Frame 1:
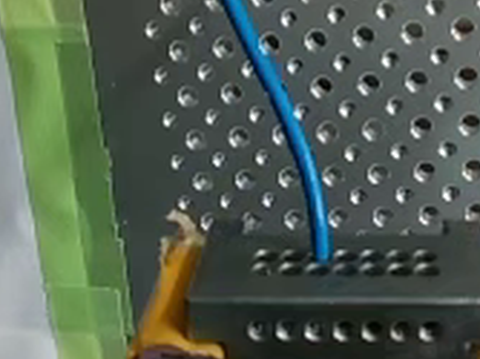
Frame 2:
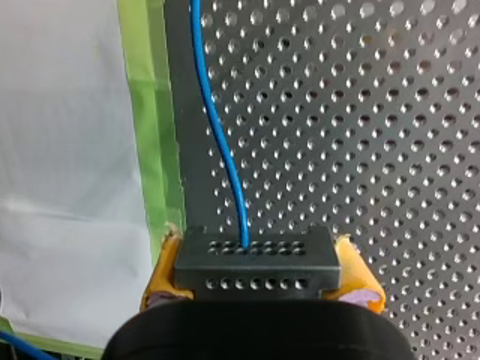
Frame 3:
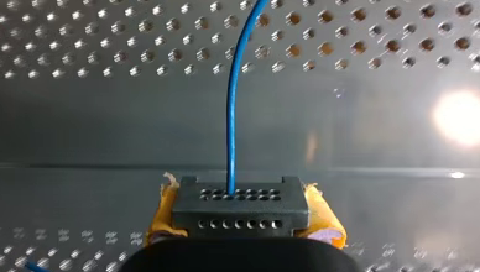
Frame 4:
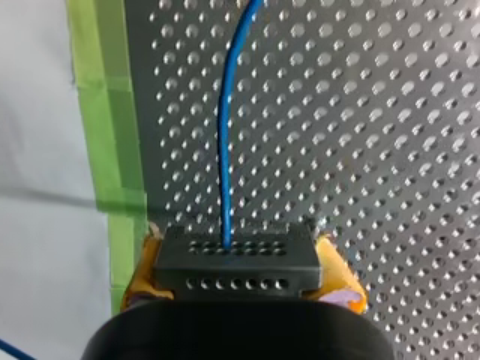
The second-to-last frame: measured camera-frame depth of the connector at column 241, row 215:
107 mm.
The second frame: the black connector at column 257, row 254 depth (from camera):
114 mm.
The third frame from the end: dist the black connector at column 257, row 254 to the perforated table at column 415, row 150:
274 mm.
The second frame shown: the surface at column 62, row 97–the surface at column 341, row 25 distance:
268 mm.
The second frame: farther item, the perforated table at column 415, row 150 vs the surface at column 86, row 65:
The surface at column 86, row 65.
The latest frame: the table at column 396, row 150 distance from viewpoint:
346 mm.
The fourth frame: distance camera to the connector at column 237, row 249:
116 mm.
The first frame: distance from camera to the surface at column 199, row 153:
388 mm.
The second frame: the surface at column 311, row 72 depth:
351 mm.
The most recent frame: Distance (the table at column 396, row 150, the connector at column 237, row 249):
263 mm.
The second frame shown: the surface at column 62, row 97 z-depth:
438 mm.
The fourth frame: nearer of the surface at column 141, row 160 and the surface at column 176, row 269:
The surface at column 176, row 269.
